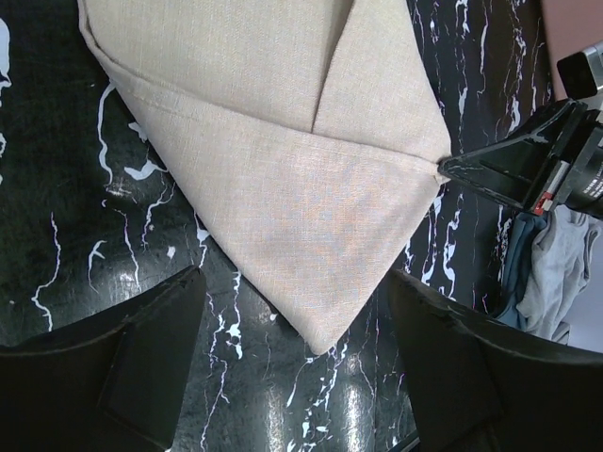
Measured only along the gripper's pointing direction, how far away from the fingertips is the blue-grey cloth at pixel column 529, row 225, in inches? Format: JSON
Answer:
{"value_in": 9.3}
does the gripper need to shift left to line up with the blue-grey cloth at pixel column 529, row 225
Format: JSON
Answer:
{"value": false}
